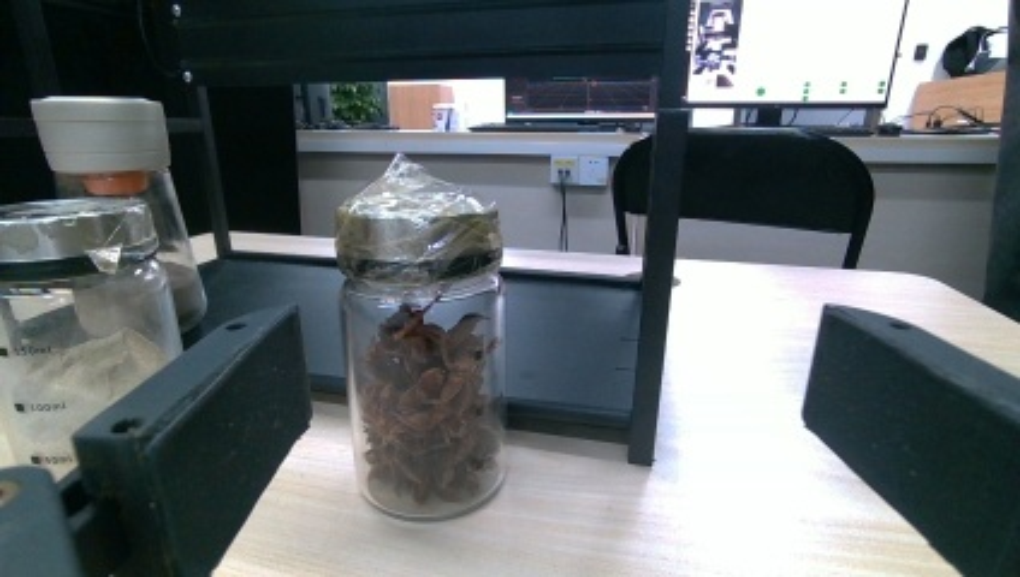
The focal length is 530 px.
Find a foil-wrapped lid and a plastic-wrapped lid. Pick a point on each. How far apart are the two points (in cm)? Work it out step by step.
Foil-wrapped lid: at (73, 239), depth ≈ 20.5 cm
Plastic-wrapped lid: at (417, 234), depth ≈ 18.4 cm
Offset across the image ≈ 14.0 cm
Depth offset = 20.5 - 18.4 = 2.1 cm
Total distance = sqrt(offset across the image^2 + depth offset^2) = sqrt(14.0^2 + 2.1^2) = 14.2 cm
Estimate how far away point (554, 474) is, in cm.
24.4
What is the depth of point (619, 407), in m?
0.28
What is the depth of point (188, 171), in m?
1.63
